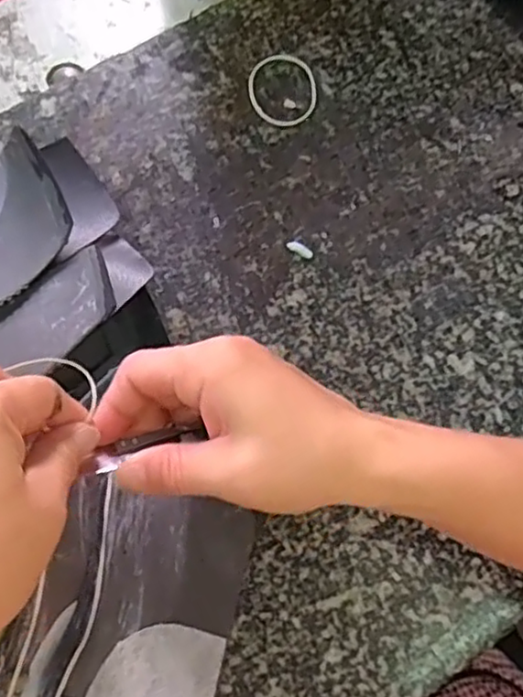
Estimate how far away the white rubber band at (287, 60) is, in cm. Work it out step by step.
Opposite edges: (282, 53), (282, 128)
Actual span ≈ 4.6 cm
Span in the image = 128 - 53 = 75 px
Focal length ≈ 670 px
Distance = focal length × actual span / span in the image = 670 × 4.6 / 75 = 41.1 cm
